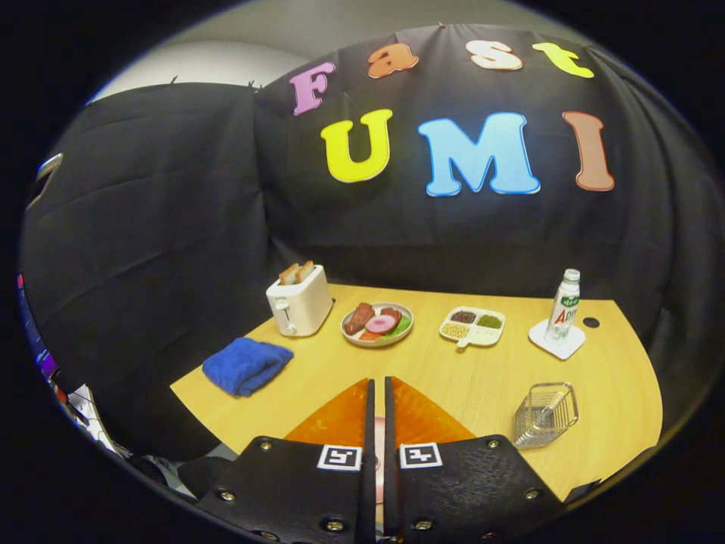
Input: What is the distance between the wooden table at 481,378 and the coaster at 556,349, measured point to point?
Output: It's about 19.8 centimeters.
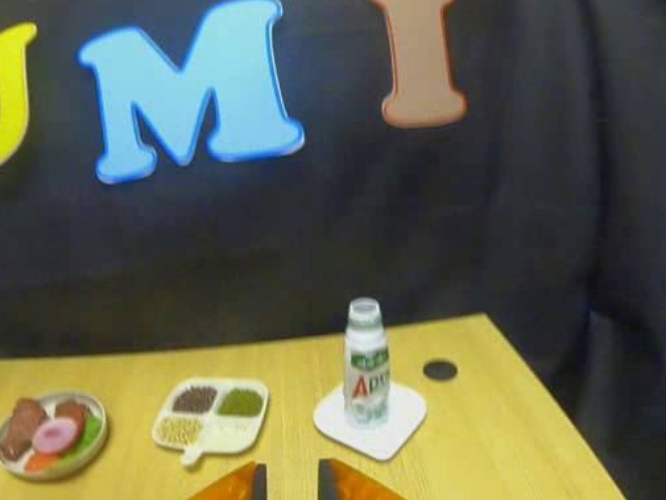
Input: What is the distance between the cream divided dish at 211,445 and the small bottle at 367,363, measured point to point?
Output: It's about 23.3 centimeters.
